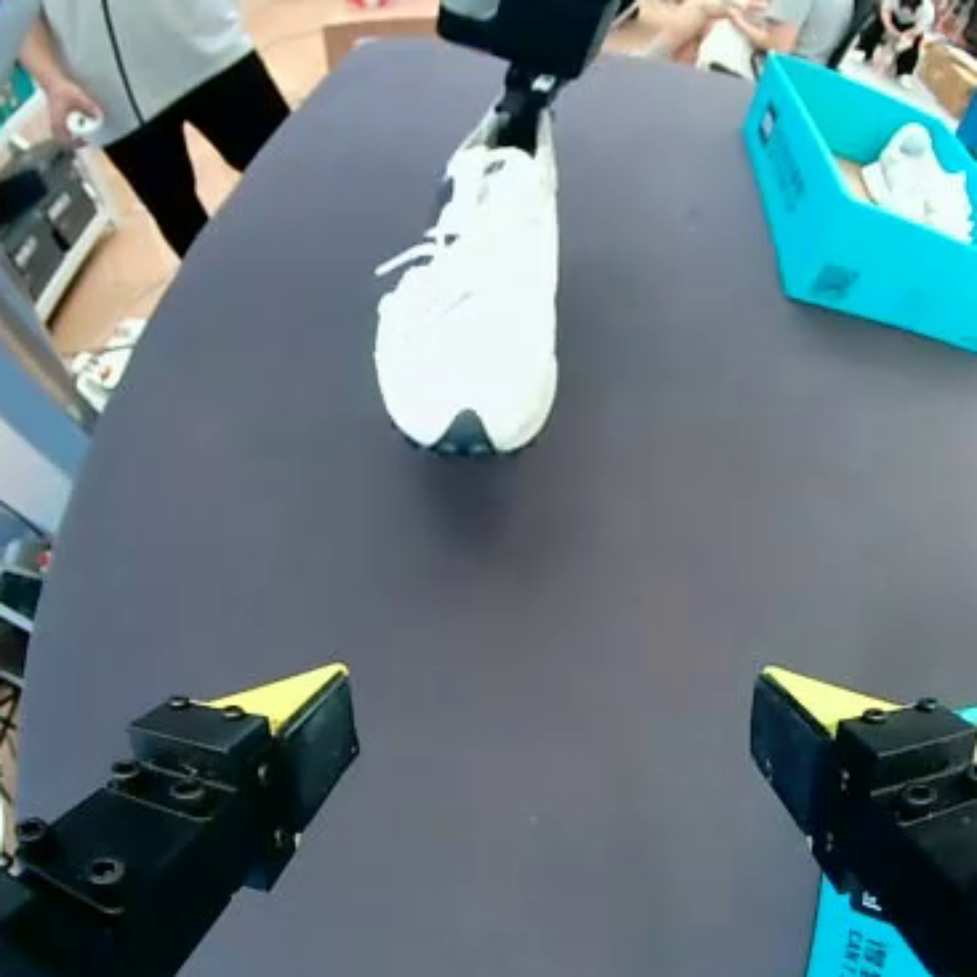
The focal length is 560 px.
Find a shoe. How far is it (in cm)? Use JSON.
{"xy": [469, 371], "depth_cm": 27.7}
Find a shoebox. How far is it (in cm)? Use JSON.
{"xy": [853, 256], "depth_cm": 45.3}
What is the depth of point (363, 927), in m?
0.26
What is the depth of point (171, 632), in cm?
33.0
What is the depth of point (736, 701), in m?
0.35
